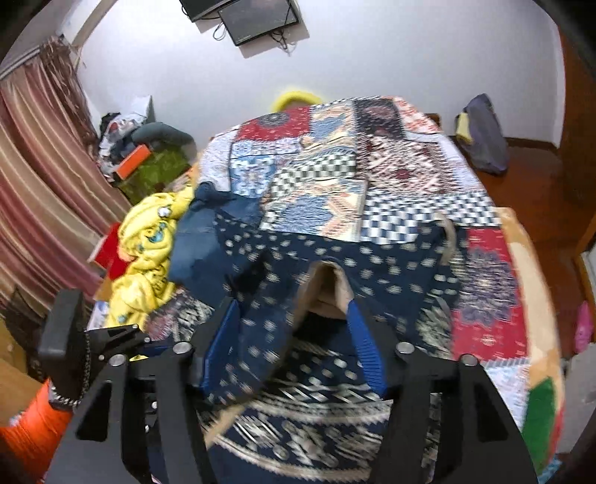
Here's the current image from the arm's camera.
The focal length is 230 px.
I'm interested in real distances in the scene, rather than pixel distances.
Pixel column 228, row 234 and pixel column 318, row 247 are 6.4 inches apart.
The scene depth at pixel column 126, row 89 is 44.5 inches.
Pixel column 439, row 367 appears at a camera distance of 2.5 inches.
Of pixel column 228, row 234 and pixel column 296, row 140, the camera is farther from pixel column 296, row 140.
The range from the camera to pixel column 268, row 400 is 7.7 inches.
